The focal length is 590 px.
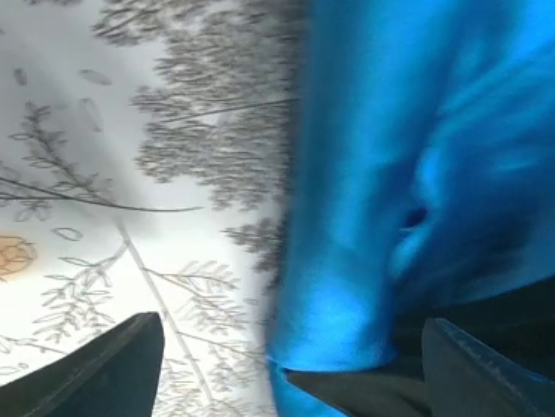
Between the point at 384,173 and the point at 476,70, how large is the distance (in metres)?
0.03

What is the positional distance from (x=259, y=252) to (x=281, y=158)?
0.128ft

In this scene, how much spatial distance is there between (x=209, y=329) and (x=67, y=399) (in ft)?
0.40

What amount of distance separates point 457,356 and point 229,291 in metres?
0.10

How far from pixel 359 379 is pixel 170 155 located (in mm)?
105

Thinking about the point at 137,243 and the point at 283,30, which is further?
the point at 137,243

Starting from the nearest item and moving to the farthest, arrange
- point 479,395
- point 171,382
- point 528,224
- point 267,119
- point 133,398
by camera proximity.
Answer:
point 479,395
point 133,398
point 267,119
point 528,224
point 171,382

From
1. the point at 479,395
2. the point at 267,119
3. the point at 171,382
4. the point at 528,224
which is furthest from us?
the point at 171,382

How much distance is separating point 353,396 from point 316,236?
79mm

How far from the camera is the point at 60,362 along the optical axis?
0.10 meters

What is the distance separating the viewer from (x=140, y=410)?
0.13 metres

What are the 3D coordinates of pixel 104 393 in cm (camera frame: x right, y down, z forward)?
(-3.1, 3.3, 10.4)

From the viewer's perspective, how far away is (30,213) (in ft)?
0.48

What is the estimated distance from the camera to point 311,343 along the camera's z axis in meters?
0.19

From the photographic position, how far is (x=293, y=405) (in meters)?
0.22

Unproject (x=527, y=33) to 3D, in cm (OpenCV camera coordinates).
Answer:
(5.9, -4.1, 13.8)

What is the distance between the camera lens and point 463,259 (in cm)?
20.6

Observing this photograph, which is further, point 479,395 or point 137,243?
point 137,243

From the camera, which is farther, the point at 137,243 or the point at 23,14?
the point at 137,243

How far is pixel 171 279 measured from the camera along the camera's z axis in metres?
0.18

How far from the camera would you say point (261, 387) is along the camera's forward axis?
25.9 centimetres

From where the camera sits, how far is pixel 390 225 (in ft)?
0.52

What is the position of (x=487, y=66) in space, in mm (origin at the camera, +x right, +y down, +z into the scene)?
(51, -34, 142)
